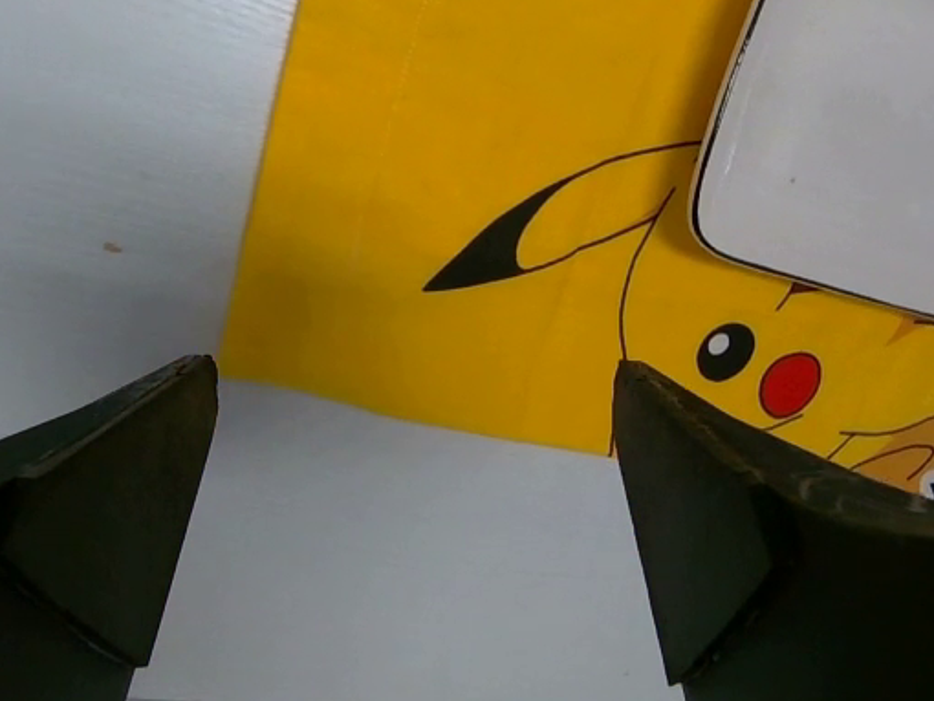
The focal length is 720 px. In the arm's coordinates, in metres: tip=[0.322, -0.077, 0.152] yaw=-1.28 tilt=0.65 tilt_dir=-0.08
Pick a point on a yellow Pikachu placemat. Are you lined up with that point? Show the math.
Yellow Pikachu placemat: pixel (521, 17)
Spot straight below the gripper: (330, 241)
Gap right in the picture: about 0.074 m
Gap up in the picture: about 0.082 m
Picture right, in the arm's axes = (cos(yaw), sin(yaw)) = (cos(-1.28), sin(-1.28)) = (0.287, -0.958)
Picture up, in the arm's axes = (-sin(yaw), cos(yaw)) = (0.958, 0.287)
Move = gap right * picture right + gap up * picture up = 0.074 * (0.287, -0.958) + 0.082 * (0.958, 0.287) = (0.100, -0.047) m
New position = tip + move = (0.322, -0.077) + (0.100, -0.047) = (0.422, -0.124) m
Distance to move = sqrt(0.100^2 + (-0.047)^2) = 0.110 m
Lined up (within 0.02 m)? 0.110 >= 0.02, so no
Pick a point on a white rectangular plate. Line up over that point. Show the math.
White rectangular plate: pixel (867, 169)
Spot straight below the gripper: (330, 241)
Gap right in the picture: about 0.232 m
Gap up in the picture: about 0.022 m
Picture right, in the arm's axes = (cos(yaw), sin(yaw)) = (cos(-1.28), sin(-1.28)) = (0.287, -0.958)
Picture up, in the arm's axes = (-sin(yaw), cos(yaw)) = (0.958, 0.287)
Move = gap right * picture right + gap up * picture up = 0.232 * (0.287, -0.958) + 0.022 * (0.958, 0.287) = (0.088, -0.216) m
New position = tip + move = (0.322, -0.077) + (0.088, -0.216) = (0.410, -0.293) m
Distance to move = sqrt(0.088^2 + (-0.216)^2) = 0.233 m
Already lined up (within 0.02 m)? 0.233 >= 0.02, so no
